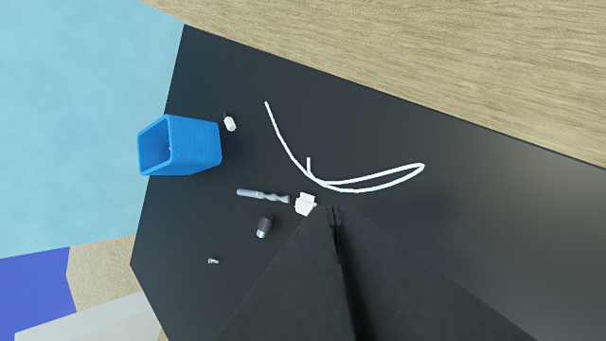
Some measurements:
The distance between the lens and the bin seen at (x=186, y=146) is 41.2 centimetres.
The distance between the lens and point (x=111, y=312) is 204.6 centimetres.
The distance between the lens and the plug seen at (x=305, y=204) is 33.5 centimetres.
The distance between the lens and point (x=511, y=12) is 86.5 centimetres.
